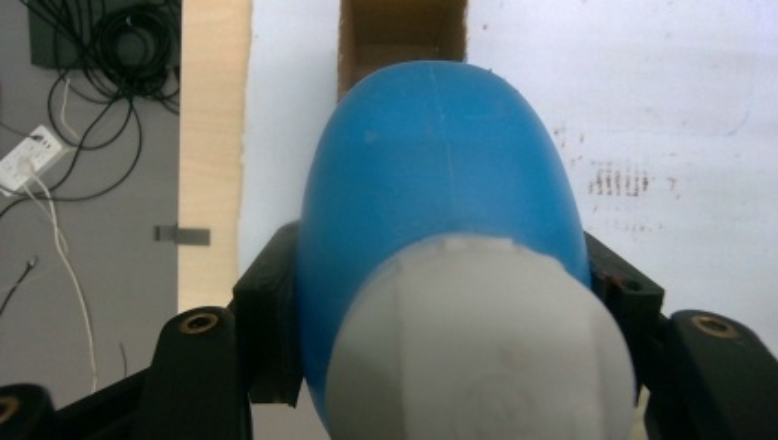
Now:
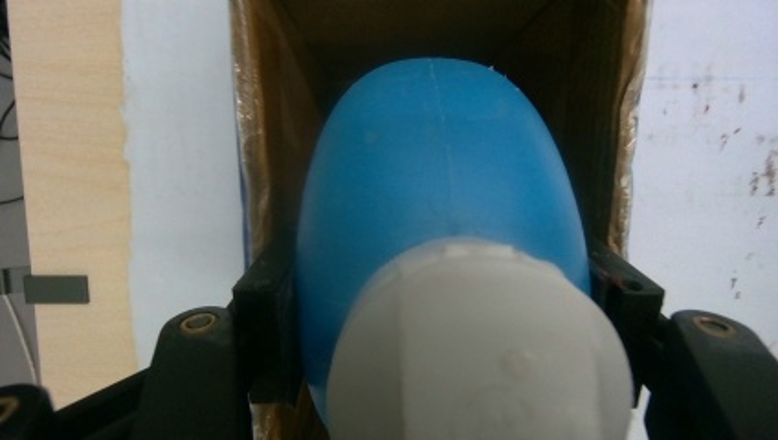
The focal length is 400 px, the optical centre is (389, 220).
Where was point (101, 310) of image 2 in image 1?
[217, 250]
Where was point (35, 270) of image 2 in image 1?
[181, 225]
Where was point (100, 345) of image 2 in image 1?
[214, 271]
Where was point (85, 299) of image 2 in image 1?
[208, 243]
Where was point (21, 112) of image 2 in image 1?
[183, 136]
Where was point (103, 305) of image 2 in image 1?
[218, 247]
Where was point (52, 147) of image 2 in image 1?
[198, 155]
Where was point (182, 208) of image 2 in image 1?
[270, 191]
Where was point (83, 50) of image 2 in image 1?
[220, 103]
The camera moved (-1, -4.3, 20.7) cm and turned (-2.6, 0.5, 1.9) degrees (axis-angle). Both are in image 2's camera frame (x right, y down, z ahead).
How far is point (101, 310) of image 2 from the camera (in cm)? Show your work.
Match in image 1: (217, 250)
Lens distortion: small
Without the rotation = (217, 250) rotated by (2.6, -0.5, -1.9) degrees = (214, 238)
Disparity in x = 214 - 101 = 113 px
Pixels from centre = 214 - 389 = -175 px
Depth = (focal length × move right - pixels from centre × move ahead) / disparity = (400 × (-1) - (-175) × 20.7) / 113 = (-400 - (-3622.5)) / 113 = 3222.5 / 113 = 28.5 cm
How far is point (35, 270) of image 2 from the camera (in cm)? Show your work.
Match in image 1: (181, 225)
Lens distortion: small
Without the rotation = (181, 225) rotated by (2.6, -0.5, -1.9) degrees = (177, 214)
Disparity in x = 177 - 35 = 142 px
Pixels from centre = 177 - 389 = -212 px
Depth = (focal length × move right - pixels from centre × move ahead) / disparity = (400 × (-1) - (-212) × 20.7) / 142 = (-400 - (-4388.4)) / 142 = 3988.4 / 142 = 28.1 cm
